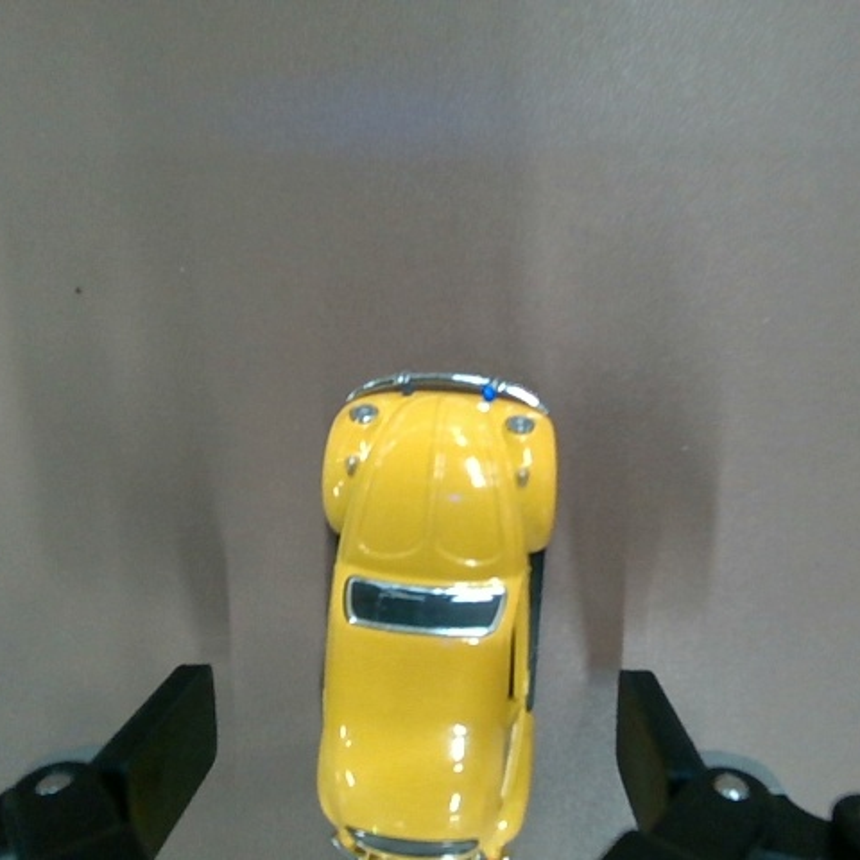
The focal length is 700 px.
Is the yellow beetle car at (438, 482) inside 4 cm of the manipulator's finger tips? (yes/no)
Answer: no
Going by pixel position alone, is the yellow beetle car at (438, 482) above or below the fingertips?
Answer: above
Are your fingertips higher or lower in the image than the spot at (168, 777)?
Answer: higher
